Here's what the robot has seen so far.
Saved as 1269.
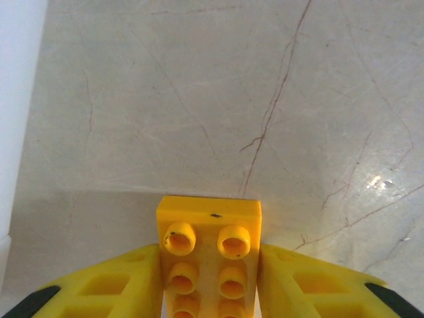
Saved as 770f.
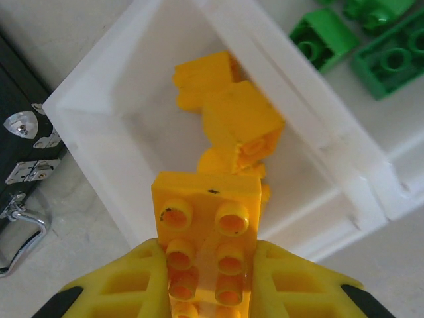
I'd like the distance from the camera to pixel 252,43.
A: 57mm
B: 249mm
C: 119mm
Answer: C
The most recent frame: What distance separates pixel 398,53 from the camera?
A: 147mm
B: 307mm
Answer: A
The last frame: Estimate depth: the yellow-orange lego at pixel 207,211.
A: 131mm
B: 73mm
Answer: B
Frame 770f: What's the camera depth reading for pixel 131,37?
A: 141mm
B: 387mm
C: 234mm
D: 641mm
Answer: A
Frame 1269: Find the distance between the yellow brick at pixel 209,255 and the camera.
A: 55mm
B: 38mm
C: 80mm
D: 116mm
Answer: C
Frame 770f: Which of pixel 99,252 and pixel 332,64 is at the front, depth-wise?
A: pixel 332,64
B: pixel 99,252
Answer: A
